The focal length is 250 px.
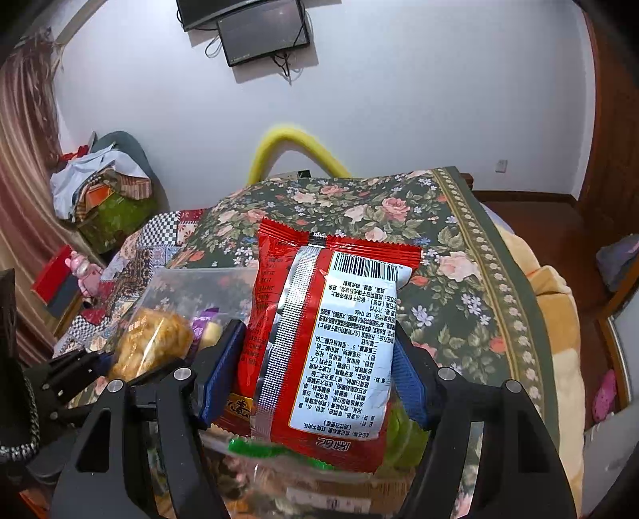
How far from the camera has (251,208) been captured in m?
0.482

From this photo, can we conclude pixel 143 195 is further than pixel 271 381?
Yes

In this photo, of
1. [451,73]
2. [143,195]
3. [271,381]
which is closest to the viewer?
[271,381]

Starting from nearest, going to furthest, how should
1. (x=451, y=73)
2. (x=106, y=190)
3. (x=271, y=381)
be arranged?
(x=271, y=381)
(x=451, y=73)
(x=106, y=190)

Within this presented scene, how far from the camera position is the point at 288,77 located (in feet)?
3.047

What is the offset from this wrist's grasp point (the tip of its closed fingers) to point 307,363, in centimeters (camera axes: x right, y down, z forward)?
(-0.3, 0.1, -4.0)

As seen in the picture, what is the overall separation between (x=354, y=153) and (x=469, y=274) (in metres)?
1.121

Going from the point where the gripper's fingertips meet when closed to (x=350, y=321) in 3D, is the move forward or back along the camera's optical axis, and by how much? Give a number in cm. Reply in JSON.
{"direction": "back", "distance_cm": 3.2}

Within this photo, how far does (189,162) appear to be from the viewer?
1.268 m

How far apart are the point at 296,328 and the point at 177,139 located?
1523 mm

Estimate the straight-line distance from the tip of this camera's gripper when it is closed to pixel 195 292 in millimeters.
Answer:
204

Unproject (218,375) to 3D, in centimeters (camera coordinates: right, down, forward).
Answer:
(-3.3, 3.9, 7.7)

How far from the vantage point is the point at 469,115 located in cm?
93.4

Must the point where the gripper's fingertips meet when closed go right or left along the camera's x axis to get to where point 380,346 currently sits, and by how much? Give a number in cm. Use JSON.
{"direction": "right", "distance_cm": 2.6}

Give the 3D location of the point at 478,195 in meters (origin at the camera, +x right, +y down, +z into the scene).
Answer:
(1.047, -0.436, 1.260)

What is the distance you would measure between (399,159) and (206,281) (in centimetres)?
125.8

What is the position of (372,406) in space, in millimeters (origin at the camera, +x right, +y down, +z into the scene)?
(23, 55, 83)

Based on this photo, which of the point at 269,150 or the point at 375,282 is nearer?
the point at 375,282

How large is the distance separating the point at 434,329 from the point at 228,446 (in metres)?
0.210

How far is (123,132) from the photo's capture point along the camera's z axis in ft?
3.487

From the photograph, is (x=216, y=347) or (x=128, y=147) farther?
(x=128, y=147)

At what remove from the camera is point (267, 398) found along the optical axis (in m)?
0.085

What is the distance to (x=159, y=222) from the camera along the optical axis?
0.789 m

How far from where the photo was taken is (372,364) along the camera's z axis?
90mm

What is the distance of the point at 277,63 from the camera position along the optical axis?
0.861 meters

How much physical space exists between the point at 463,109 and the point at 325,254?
4.526ft

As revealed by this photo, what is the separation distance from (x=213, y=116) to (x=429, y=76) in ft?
3.702
